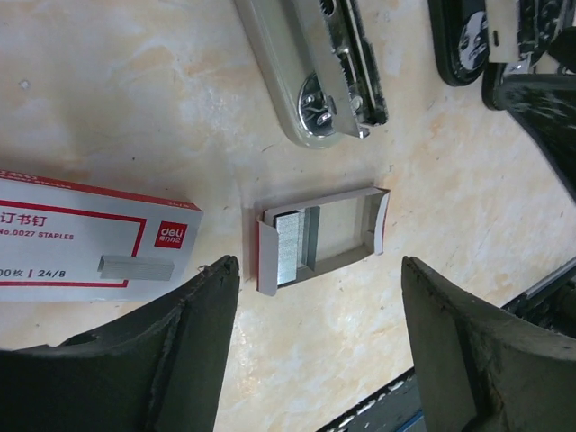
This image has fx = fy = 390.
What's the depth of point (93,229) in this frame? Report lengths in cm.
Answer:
12.8 centimetres
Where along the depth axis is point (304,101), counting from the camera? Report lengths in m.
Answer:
0.155 metres
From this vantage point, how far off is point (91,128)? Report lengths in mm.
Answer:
129 millimetres
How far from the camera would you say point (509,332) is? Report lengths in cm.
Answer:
7.5 centimetres
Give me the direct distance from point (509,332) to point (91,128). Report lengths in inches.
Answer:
5.1 inches
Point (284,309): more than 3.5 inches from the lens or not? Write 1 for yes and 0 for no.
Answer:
1
